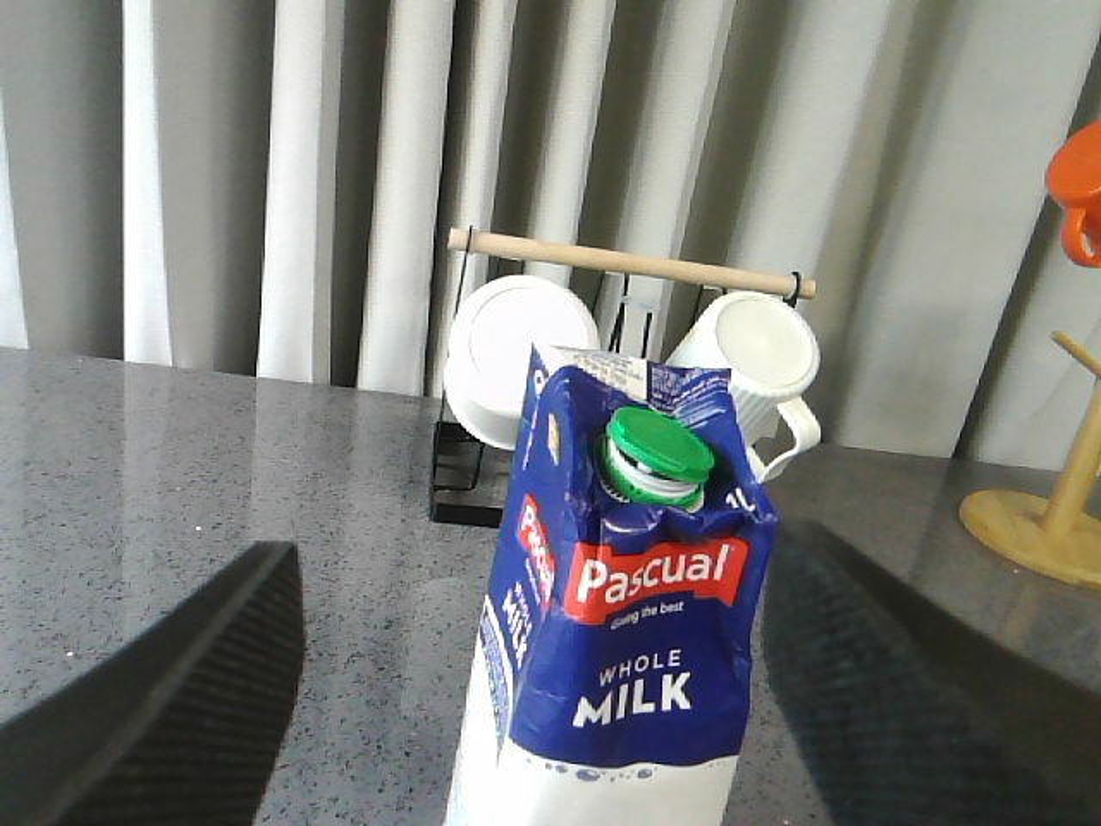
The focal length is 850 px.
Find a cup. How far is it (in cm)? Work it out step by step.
Pixel: (747, 334)
Edges: (710, 307), (816, 444)
Apparent size = sqrt((816 - 710)**2 + (444 - 307)**2) = 173 px
Real size ~ 10.0 cm
Depth = focal length * real size / apparent size = 850 * 10.0 / 173 = 49.1 cm
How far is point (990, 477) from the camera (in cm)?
75.9
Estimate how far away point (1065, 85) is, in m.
0.654
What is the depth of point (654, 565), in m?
0.214
